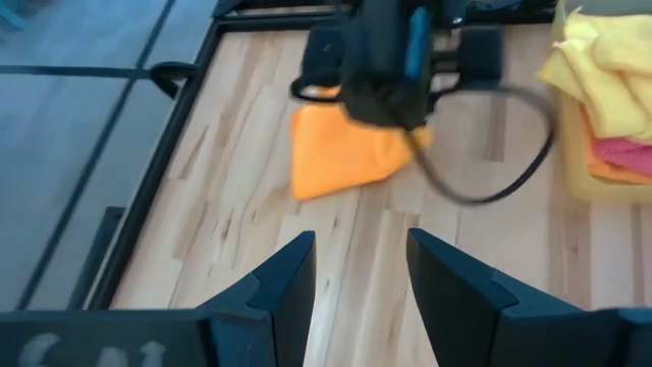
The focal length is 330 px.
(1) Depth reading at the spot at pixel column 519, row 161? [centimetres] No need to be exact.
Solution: 39 centimetres
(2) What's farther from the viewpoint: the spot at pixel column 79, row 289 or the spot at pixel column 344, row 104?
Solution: the spot at pixel column 79, row 289
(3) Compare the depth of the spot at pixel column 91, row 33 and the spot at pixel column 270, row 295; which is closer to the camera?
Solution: the spot at pixel column 270, row 295
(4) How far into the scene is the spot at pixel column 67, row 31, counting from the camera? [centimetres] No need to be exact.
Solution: 242 centimetres
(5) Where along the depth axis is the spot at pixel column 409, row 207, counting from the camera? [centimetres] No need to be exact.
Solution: 41 centimetres
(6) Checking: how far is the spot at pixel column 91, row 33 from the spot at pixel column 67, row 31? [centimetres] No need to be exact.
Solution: 26 centimetres
